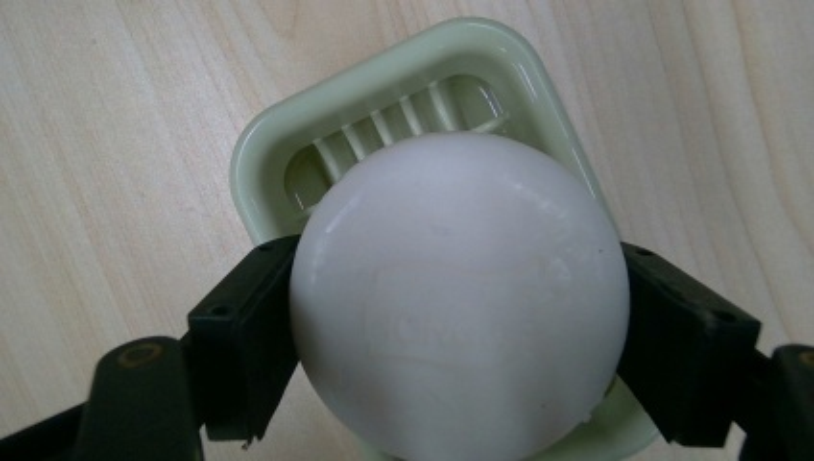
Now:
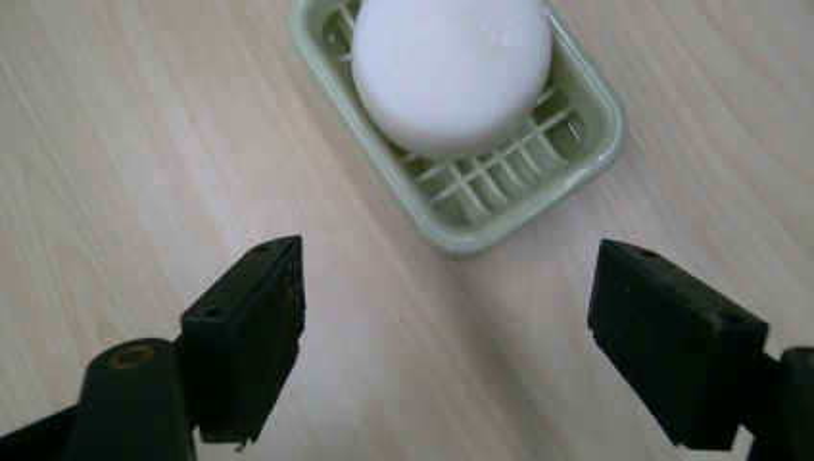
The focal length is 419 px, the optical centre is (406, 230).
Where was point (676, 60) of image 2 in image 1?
[735, 257]
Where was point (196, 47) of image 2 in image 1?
[104, 132]
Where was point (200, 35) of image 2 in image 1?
[110, 116]
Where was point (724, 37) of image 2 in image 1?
[801, 237]
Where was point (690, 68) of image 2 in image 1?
[749, 269]
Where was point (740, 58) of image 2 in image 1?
[813, 267]
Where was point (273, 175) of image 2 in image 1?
hidden
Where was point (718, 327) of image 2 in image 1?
on the gripper
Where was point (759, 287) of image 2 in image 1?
out of view
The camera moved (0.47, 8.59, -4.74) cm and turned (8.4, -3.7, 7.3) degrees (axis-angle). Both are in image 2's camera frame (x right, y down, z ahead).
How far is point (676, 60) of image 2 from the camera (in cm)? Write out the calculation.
In image 1: (735, 257)
Lens distortion: small
Corrected for the turn = (735, 257) rotated by (-8.4, 3.7, -7.3) degrees = (791, 276)
Disparity in y = 276 − 60 = 216 px
Pixels from centre = 276 − 230 = 46 px
Depth = (focal length × move down − pixels from centre × move ahead) / disparity = (419 × 8.59 − 46 × (-4.74)) / 216 = (3599.21 − (-218.04)) / 216 = 3817.25 / 216 = 17.7 cm
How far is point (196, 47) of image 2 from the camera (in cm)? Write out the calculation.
In image 1: (104, 132)
Lens distortion: small
Corrected for the turn = (104, 132) rotated by (-8.4, 3.7, -7.3) degrees = (142, 233)
Disparity in y = 233 − 47 = 186 px
Pixels from centre = 233 − 230 = 3 px
Depth = (focal length × move down − pixels from centre × move ahead) / disparity = (419 × 8.59 − 3 × (-4.74)) / 186 = (3599.21 − (-14.22)) / 186 = 3613.43 / 186 = 19.4 cm
